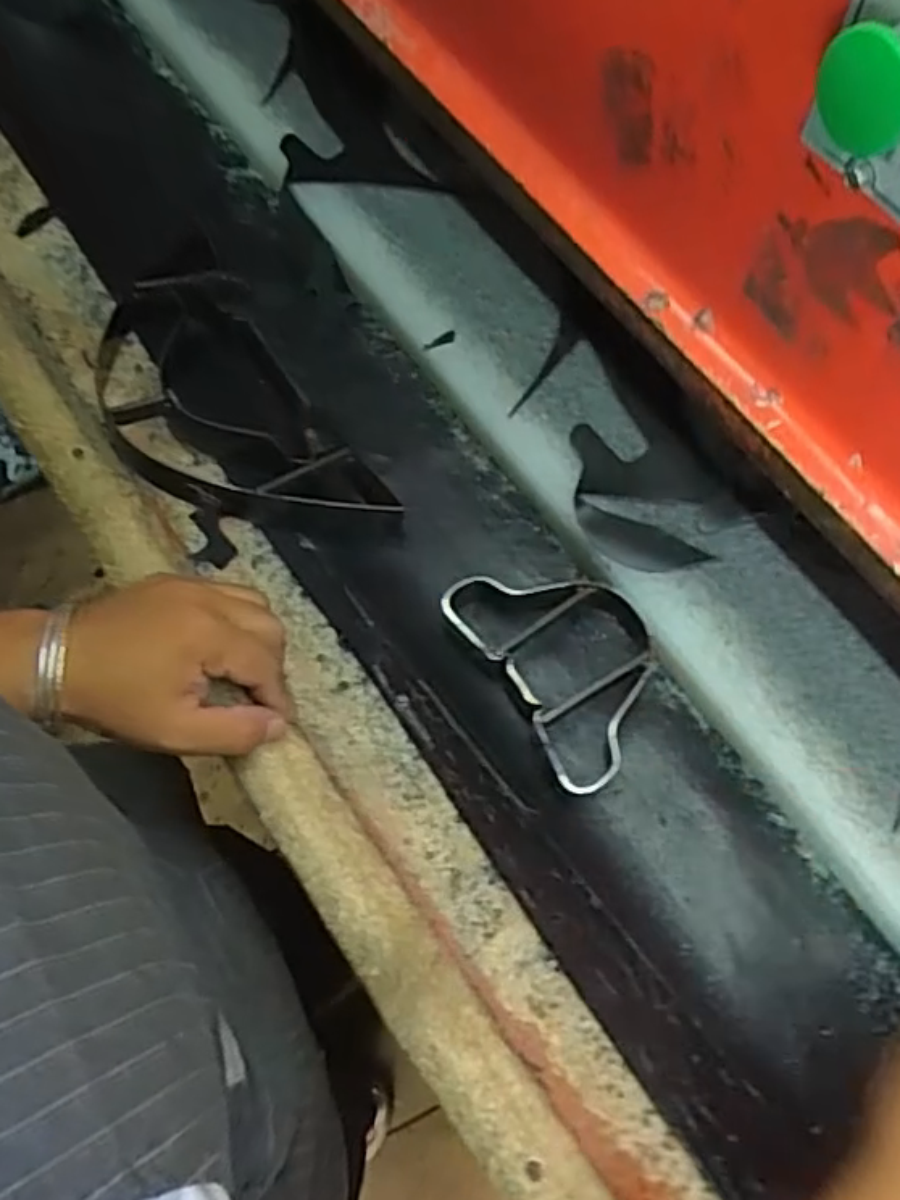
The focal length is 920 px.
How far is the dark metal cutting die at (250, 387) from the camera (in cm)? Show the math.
Edge pixels: (147, 279), (325, 532)
True span ≈ 18.5 cm
Apparent span = sqrt((325 - 147)^2 + (532 - 279)^2) = 309 px
Distance from the camera = focal length * true span / apparent span = 920 * 18.5 / 309 = 55.1 cm
